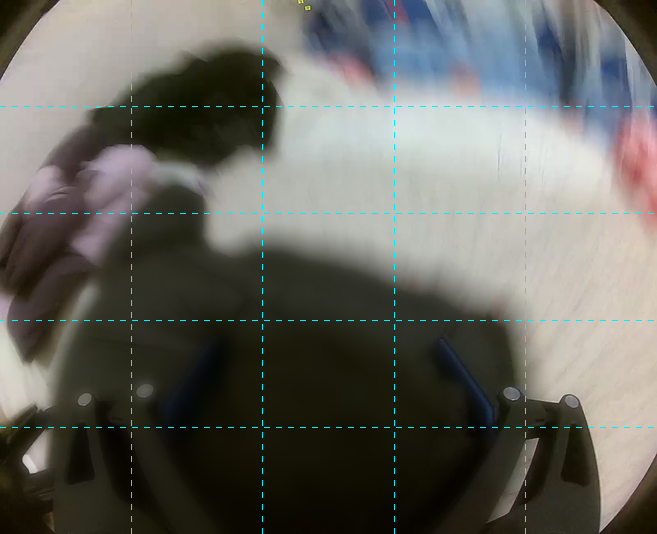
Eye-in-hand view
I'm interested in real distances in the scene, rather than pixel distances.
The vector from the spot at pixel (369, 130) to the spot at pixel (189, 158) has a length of 389 millimetres.
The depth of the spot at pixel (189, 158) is 439 millimetres.
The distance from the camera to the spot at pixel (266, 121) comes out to 481 millimetres.
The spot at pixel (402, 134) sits 449 millimetres from the camera.
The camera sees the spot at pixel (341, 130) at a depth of 507 millimetres.
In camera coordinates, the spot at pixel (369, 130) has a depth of 482 millimetres.
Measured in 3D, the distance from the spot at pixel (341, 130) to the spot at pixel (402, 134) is 140 millimetres.
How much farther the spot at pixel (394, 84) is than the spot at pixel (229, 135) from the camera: 137 millimetres.
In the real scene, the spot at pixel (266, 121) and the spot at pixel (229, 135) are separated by 89 millimetres, point to point.
